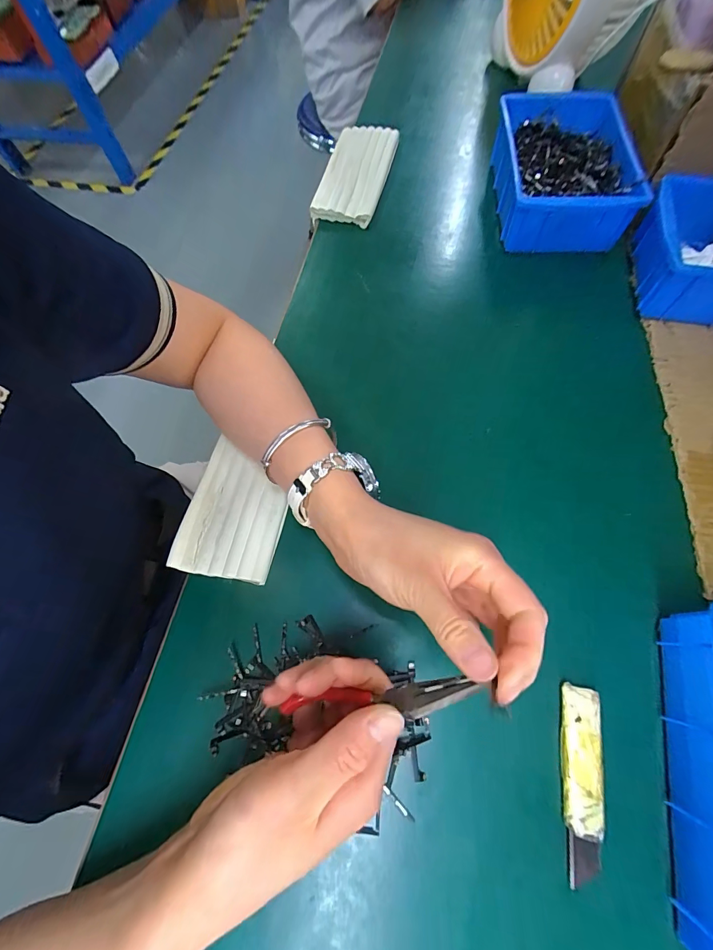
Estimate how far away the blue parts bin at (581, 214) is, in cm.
43.1
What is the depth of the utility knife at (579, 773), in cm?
24.7
